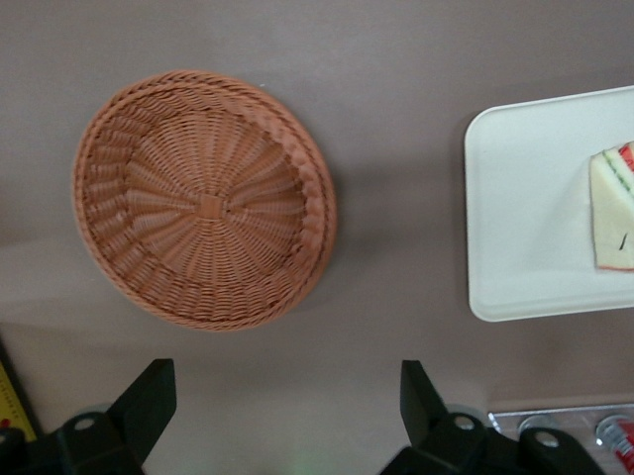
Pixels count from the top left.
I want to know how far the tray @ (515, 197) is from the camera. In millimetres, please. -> Around 449 mm.
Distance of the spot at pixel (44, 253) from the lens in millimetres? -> Around 507 mm.
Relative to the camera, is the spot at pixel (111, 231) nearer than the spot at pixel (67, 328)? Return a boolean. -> True
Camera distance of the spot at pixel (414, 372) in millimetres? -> Around 133 mm.
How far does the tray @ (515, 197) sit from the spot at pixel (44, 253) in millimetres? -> Around 603 mm.
